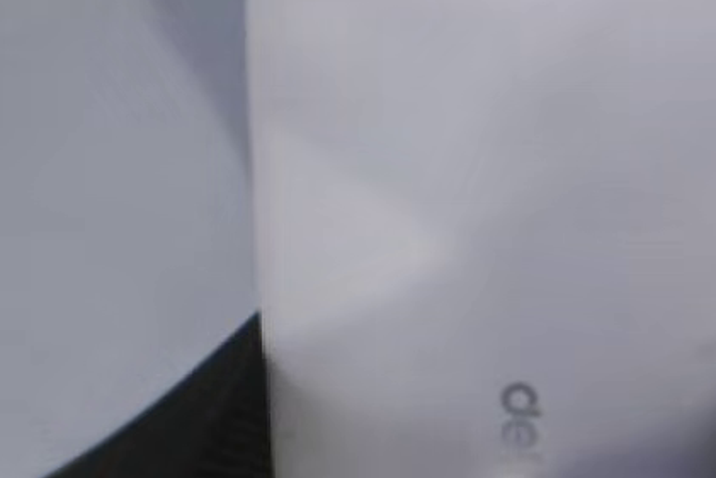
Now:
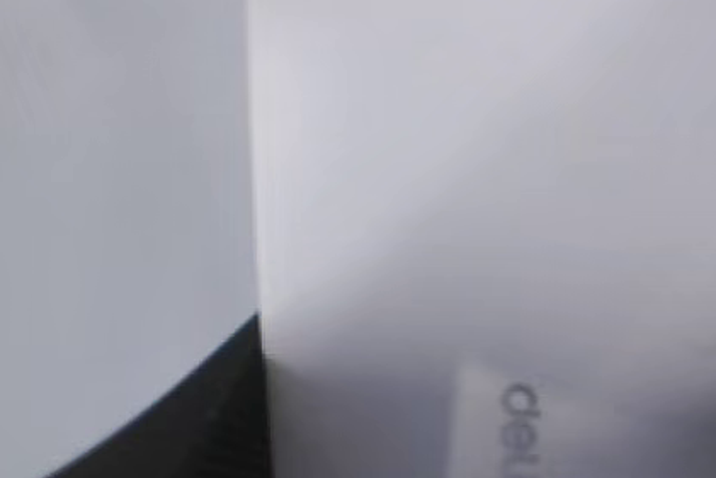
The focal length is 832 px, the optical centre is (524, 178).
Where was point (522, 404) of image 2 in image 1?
moved
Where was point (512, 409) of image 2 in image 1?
moved
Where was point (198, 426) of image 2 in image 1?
on the gripper
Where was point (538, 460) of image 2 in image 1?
moved
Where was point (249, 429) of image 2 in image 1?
on the gripper
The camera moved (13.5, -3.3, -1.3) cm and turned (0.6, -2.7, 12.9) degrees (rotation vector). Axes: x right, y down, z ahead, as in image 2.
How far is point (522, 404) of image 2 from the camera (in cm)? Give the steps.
In image 1: it moved, so can't triangulate
Estimated depth ~ 9.9 cm
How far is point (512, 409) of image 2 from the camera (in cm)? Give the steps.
In image 1: it moved, so can't triangulate
Estimated depth ~ 9.9 cm
